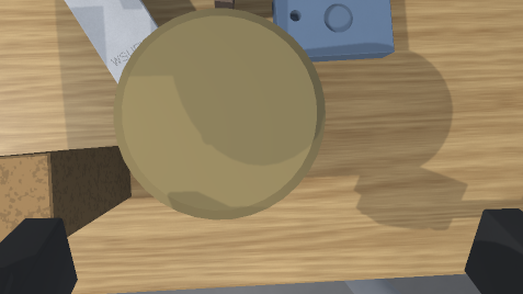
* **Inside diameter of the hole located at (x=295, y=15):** 0.7 cm
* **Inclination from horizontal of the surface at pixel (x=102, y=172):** 90 deg
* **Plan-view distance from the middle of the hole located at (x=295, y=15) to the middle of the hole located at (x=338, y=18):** 2.6 cm
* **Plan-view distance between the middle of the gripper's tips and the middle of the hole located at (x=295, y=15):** 10.4 cm
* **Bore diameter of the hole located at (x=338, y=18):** 1.8 cm
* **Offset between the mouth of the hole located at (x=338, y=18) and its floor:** 0.4 cm
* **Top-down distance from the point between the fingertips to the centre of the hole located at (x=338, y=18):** 11.2 cm
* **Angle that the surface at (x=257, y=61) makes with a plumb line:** 90 deg
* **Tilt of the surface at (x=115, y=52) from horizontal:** 0 deg
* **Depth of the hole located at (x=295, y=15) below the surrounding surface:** 1.2 cm
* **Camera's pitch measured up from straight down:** 5 deg
